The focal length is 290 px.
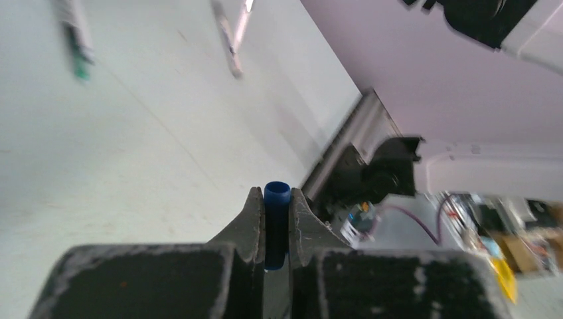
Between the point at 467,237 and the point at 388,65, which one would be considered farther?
the point at 467,237

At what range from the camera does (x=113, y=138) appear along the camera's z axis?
0.286 meters

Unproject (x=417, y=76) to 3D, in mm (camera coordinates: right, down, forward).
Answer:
(296, -184, 626)

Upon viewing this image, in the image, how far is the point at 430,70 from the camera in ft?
1.989

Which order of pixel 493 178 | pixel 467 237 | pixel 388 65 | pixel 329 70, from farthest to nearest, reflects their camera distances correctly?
pixel 467 237
pixel 388 65
pixel 329 70
pixel 493 178

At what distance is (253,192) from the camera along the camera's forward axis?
0.133 metres

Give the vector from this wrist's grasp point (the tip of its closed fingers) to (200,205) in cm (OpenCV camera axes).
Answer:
(-9.3, 3.4, 17.8)

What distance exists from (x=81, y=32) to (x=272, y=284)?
13.87 inches

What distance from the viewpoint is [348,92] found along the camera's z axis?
0.620 meters

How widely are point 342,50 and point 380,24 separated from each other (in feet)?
0.322

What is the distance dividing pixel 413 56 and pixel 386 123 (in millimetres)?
159

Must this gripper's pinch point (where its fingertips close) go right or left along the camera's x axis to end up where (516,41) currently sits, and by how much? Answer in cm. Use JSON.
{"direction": "right", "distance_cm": 20.1}

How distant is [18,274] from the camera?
0.216 m

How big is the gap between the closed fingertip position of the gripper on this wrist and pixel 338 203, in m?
0.336

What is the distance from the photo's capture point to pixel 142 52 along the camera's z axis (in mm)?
330

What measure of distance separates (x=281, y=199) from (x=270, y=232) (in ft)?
0.047

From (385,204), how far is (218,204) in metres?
0.378

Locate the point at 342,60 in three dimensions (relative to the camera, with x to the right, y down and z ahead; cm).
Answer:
(14.0, -23.8, 67.9)

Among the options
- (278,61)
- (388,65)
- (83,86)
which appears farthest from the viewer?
(388,65)

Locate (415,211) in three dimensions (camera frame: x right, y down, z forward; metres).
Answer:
(0.306, 0.118, 0.661)

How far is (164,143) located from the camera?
12.55 inches

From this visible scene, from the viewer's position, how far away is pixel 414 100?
0.661 m

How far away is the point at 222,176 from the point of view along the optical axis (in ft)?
1.169

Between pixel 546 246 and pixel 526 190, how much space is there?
3.912m

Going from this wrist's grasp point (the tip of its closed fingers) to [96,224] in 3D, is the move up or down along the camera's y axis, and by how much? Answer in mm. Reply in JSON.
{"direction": "down", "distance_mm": 41}

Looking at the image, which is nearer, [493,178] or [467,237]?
[493,178]
